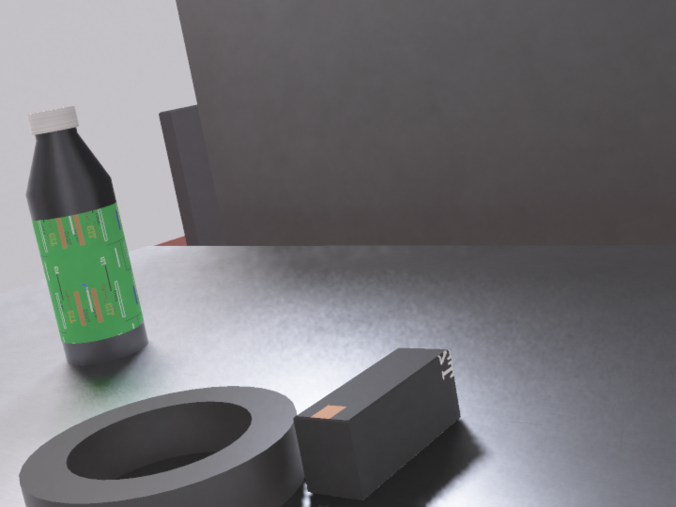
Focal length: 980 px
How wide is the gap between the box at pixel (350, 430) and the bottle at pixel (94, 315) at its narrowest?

about 250 millimeters

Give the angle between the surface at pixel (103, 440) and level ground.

about 90°

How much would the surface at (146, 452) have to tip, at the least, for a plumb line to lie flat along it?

about 0°

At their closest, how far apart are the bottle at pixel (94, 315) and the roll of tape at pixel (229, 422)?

about 176 millimeters

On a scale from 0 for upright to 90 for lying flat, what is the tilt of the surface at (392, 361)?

about 90°

